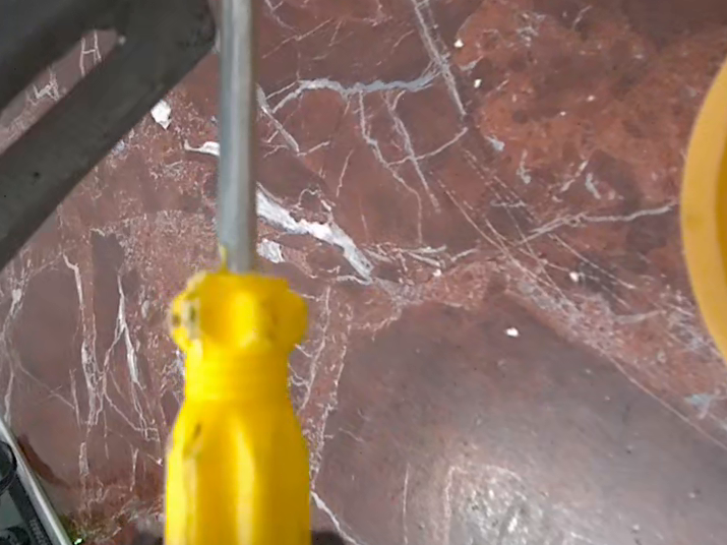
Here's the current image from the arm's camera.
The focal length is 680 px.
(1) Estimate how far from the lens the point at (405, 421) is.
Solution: 0.26 metres
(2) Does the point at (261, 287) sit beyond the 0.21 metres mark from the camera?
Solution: no
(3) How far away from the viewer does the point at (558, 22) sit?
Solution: 0.22 metres
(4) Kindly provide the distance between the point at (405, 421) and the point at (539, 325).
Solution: 0.06 metres
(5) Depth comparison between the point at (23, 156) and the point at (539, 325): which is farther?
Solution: the point at (539, 325)
